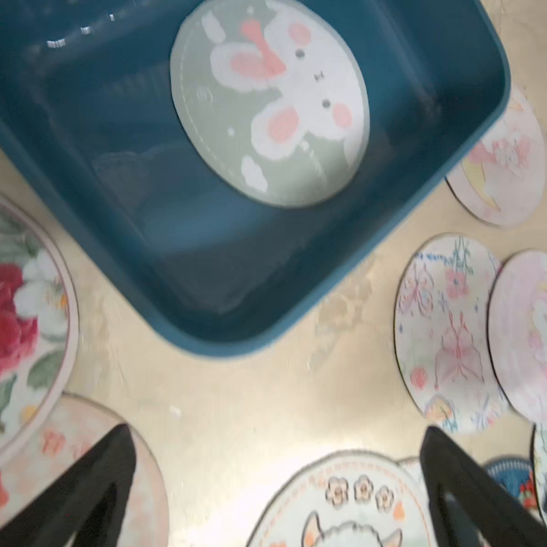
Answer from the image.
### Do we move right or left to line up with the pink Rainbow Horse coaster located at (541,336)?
right

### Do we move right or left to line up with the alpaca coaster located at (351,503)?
right

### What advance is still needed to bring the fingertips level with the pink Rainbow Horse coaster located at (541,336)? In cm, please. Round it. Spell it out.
twenty-one centimetres

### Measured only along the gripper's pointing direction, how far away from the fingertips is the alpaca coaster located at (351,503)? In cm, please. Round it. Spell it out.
eight centimetres

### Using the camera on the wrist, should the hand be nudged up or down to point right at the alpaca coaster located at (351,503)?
down

